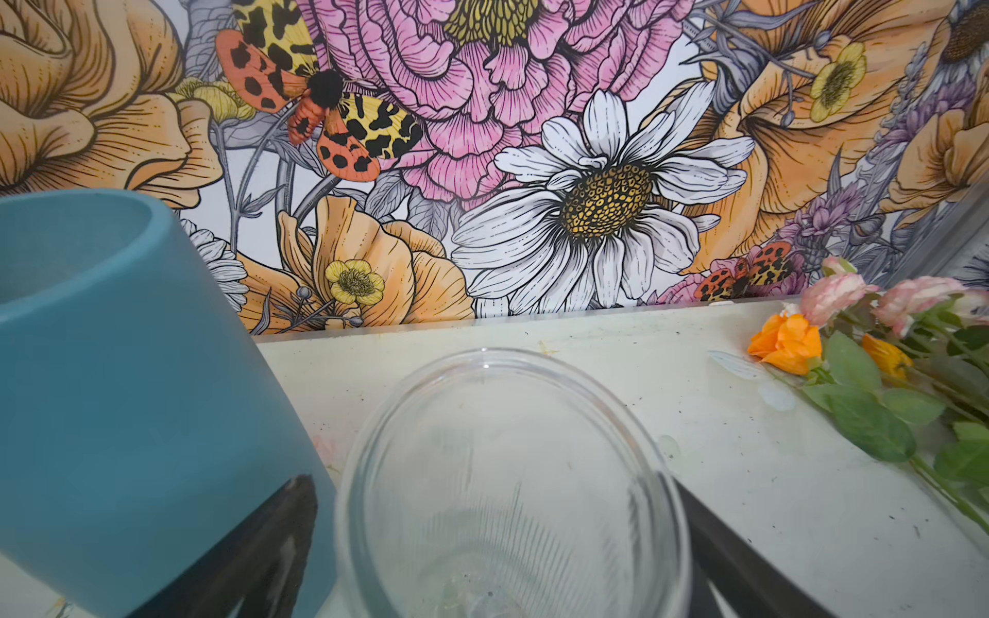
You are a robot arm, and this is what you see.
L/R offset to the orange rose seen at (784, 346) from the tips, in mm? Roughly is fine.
right 315
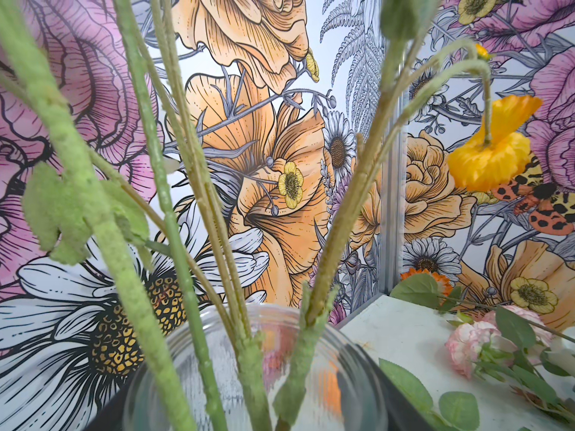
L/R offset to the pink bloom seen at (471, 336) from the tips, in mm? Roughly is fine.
right 283
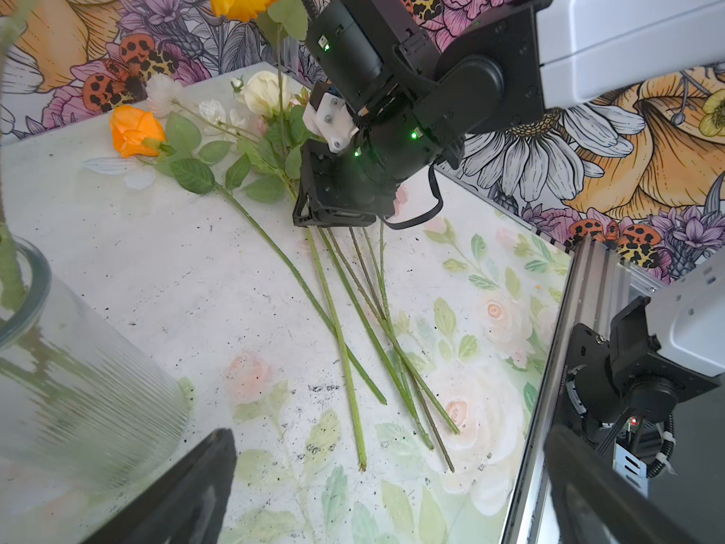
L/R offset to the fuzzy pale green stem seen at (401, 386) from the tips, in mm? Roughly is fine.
right 9
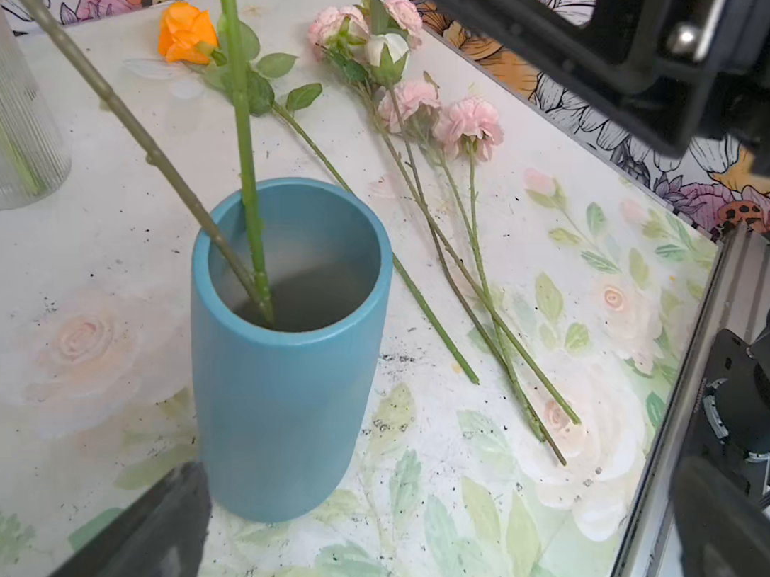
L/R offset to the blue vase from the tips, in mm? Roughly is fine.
left 58
